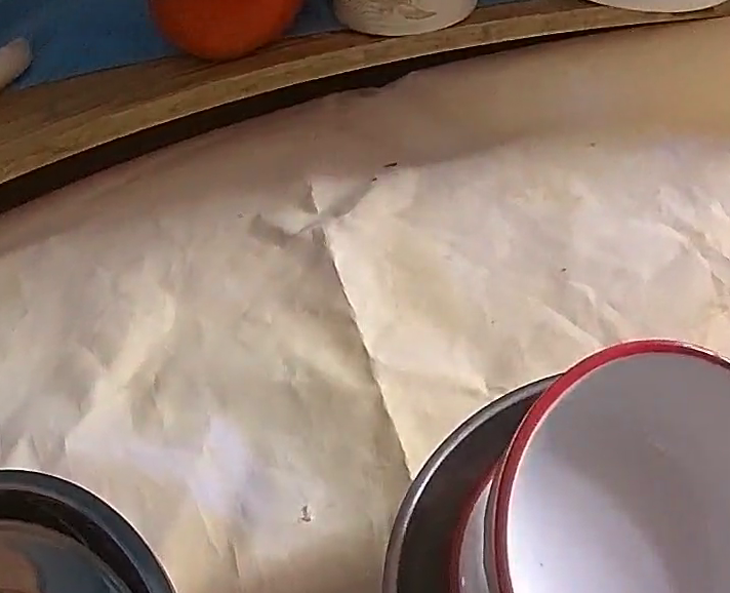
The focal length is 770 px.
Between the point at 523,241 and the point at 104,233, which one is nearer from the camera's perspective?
the point at 523,241

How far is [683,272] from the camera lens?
0.29 metres

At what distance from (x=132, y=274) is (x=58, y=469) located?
0.333ft

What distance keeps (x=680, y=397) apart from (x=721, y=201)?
0.20m

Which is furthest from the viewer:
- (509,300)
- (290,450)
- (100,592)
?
(509,300)

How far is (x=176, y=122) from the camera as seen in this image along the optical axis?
0.36 meters

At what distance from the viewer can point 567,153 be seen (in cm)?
35.8

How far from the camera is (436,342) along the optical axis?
0.28m

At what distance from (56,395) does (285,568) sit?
0.13 metres

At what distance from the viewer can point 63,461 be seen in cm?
26.8

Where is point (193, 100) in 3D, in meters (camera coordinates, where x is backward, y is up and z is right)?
(-0.325, 0.087, -0.077)

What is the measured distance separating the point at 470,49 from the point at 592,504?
0.27 m

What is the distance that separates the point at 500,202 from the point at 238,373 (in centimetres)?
13.7

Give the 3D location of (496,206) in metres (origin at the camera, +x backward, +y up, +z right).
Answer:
(-0.335, 0.040, 0.057)

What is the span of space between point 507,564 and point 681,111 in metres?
0.30

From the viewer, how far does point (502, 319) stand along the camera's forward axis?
0.29 m

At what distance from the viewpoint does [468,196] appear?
34.3cm

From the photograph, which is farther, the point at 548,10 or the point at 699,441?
the point at 548,10

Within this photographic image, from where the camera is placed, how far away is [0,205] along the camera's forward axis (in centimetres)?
36.4

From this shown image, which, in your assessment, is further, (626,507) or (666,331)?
(666,331)

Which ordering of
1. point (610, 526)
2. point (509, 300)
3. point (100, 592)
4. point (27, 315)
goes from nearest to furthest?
point (610, 526)
point (100, 592)
point (509, 300)
point (27, 315)

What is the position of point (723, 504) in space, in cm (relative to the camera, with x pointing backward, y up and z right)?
(-15.9, -4.7, 8.3)

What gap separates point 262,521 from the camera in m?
0.24
